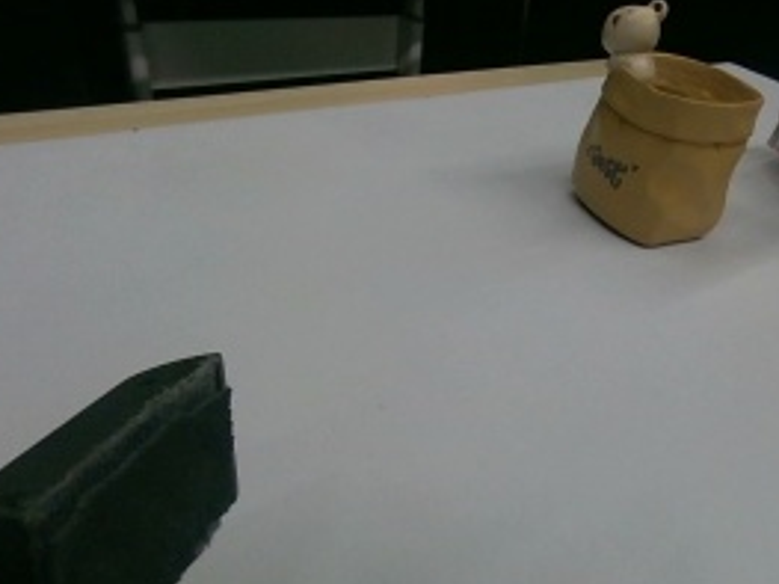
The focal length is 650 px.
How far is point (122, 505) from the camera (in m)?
0.06
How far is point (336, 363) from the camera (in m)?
0.24
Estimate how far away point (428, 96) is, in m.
0.48
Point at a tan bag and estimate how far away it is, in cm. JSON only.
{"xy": [664, 149], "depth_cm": 30.4}
